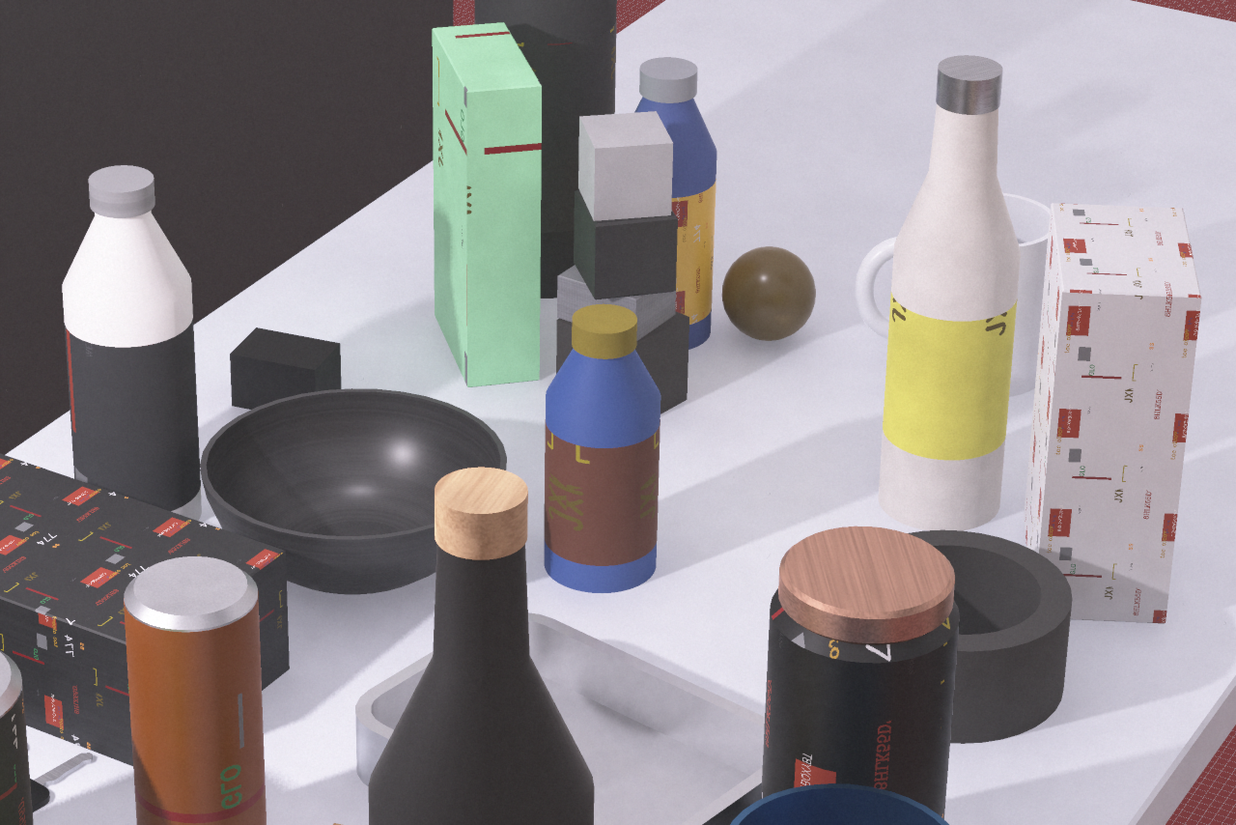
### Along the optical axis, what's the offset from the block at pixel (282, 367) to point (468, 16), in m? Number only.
2.69

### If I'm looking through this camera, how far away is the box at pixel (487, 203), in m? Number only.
1.76

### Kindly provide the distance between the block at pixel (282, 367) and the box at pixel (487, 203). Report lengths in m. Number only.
0.13

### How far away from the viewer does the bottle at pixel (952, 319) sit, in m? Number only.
1.63

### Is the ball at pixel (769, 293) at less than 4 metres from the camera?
yep

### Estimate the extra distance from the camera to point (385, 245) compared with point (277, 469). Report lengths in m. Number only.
0.27

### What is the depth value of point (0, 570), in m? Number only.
1.52

